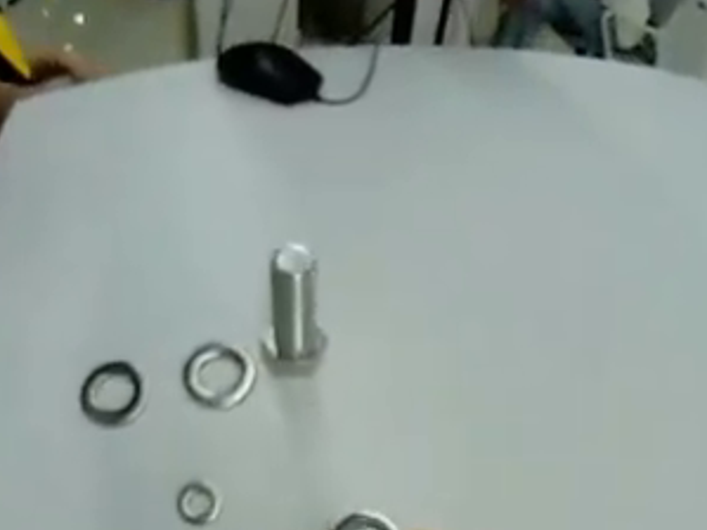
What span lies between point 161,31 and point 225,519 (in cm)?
291.9

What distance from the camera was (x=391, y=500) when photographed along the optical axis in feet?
0.655

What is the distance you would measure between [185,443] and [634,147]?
1.580 ft

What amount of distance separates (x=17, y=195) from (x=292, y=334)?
26.7 centimetres

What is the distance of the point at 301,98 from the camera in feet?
1.373

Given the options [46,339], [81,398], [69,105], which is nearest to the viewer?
[81,398]

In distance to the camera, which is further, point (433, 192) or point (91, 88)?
point (91, 88)

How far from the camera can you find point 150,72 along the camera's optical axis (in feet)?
1.520

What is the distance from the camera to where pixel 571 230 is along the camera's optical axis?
13.28 inches

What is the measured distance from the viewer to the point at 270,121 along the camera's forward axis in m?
0.401

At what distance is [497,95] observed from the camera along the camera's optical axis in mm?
478

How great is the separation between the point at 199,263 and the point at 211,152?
0.118m

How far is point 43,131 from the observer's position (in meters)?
0.386

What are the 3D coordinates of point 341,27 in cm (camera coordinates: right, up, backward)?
(-5.5, 119.7, -231.8)

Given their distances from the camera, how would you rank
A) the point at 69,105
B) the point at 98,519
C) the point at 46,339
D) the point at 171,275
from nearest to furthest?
1. the point at 98,519
2. the point at 46,339
3. the point at 171,275
4. the point at 69,105

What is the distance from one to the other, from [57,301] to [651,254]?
0.406 metres

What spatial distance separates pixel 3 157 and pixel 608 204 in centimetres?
51.6

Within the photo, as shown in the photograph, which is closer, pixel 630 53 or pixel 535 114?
pixel 535 114

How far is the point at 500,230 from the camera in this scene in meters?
0.328

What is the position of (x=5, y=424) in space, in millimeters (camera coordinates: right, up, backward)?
(-179, -77, -202)

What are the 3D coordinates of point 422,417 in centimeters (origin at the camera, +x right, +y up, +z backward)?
(3.3, -7.2, -22.9)

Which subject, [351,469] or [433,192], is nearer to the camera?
[351,469]

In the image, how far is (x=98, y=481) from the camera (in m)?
0.190
